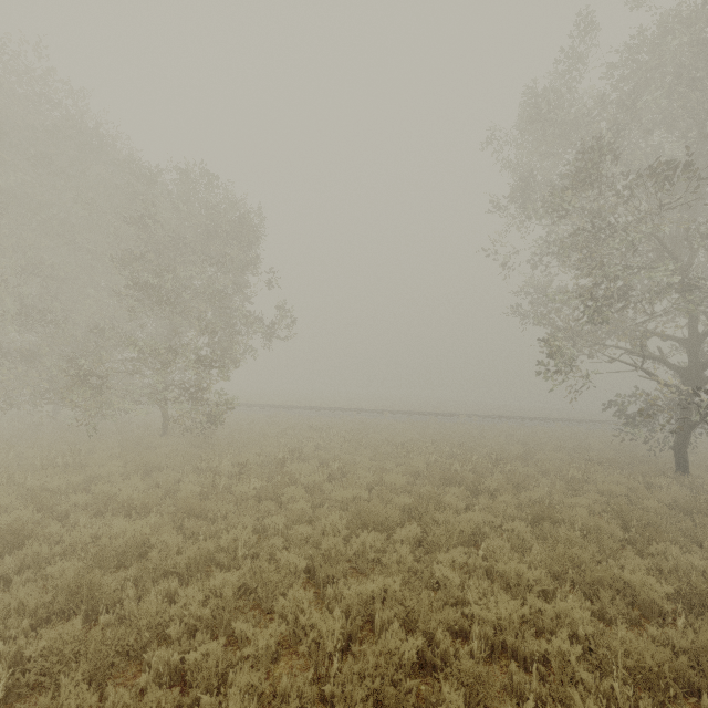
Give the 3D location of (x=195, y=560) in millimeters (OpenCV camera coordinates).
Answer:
(-2584, 3358, 5762)

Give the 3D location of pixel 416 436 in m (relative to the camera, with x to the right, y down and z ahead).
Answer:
(3.51, 4.63, 19.91)

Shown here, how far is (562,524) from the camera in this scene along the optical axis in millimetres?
8070

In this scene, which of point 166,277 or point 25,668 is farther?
point 166,277

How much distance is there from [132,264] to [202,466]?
23.8 ft

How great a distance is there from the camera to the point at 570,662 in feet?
13.5

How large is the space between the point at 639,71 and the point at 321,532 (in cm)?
1670

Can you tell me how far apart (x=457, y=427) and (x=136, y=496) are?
63.4ft

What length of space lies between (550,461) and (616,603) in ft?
35.2

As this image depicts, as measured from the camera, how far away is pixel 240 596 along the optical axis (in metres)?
5.48

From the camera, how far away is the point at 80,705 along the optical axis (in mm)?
3117

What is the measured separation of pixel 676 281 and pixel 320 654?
42.4ft

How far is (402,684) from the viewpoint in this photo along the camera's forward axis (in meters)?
3.84

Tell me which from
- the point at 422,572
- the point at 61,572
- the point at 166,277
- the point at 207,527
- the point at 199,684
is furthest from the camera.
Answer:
the point at 166,277

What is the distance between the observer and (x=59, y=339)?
13547mm

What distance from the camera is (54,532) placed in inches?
253

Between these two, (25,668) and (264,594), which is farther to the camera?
(264,594)

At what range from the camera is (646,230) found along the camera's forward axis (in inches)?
418

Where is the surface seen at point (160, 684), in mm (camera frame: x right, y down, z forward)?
(-2094, 3582, 3840)

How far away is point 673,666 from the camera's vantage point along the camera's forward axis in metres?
3.85

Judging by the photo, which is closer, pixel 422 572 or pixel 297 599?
pixel 297 599

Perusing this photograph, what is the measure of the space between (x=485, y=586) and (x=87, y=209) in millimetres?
16895

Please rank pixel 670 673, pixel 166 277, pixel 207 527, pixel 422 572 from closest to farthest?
pixel 670 673 < pixel 422 572 < pixel 207 527 < pixel 166 277
